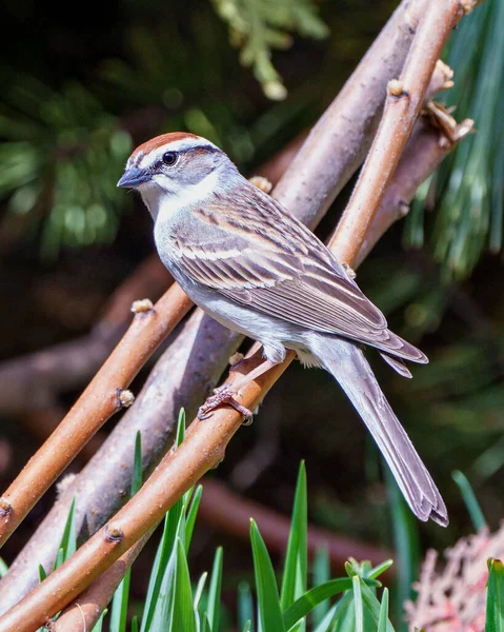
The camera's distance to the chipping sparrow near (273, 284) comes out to 370mm.
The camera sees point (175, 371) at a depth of 339mm.
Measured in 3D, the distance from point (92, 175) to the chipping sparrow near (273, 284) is 128mm.
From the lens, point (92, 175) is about 472mm away.
